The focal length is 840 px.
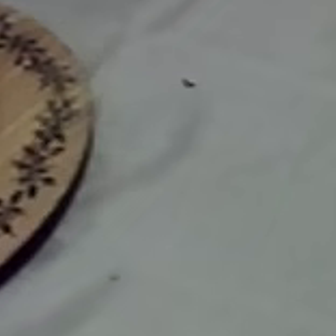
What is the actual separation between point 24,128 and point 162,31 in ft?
0.394

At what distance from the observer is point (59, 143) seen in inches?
15.22

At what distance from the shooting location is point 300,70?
45.5cm

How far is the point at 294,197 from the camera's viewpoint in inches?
14.90

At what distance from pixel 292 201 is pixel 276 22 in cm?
15.5

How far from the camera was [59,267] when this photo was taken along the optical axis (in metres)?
0.342

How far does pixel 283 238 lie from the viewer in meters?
0.358

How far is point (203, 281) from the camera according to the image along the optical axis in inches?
13.36

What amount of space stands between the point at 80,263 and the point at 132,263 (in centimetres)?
2.2

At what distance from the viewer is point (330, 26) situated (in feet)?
1.611

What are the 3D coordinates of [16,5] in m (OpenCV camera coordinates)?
(-0.094, -0.098, 0.497)

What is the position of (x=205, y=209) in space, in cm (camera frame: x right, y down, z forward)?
(1.7, 1.9, 37.0)

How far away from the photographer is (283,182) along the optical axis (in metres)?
0.386

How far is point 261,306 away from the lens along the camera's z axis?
0.330m

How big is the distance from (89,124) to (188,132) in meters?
0.050

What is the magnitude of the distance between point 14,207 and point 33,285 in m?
0.038

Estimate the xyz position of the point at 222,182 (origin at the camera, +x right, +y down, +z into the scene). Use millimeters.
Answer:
(25, 7, 385)
